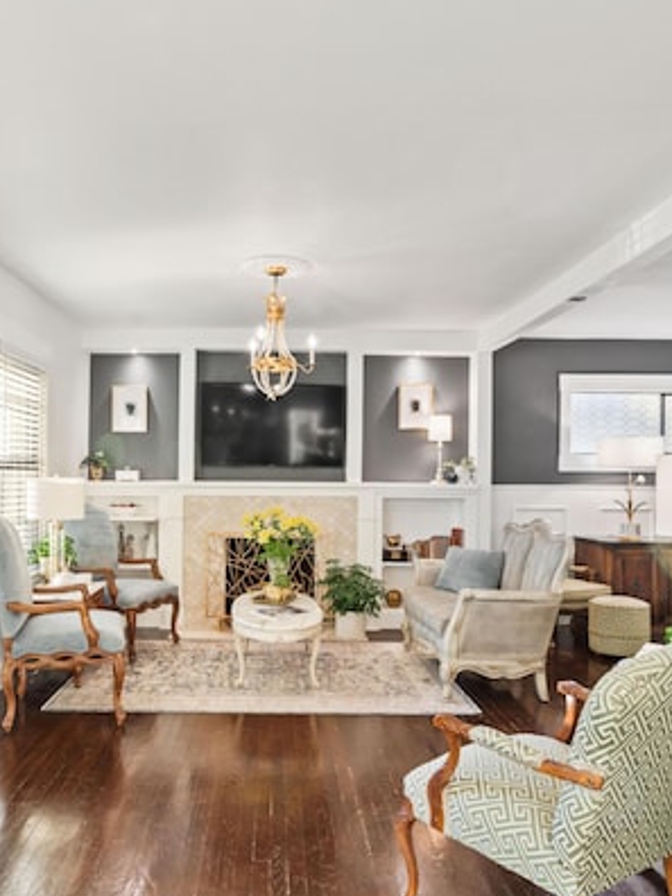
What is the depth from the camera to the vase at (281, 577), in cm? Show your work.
Opposite edges: (278, 556), (278, 604)
Physical size across the line of sight: about 31.0 cm
Size in pixels = 604 - 556 = 48 px
Focal length: about 710 px
Depth = focal length * physical size / size in pixels = 710 * 31.0 / 48 = 458.5 cm
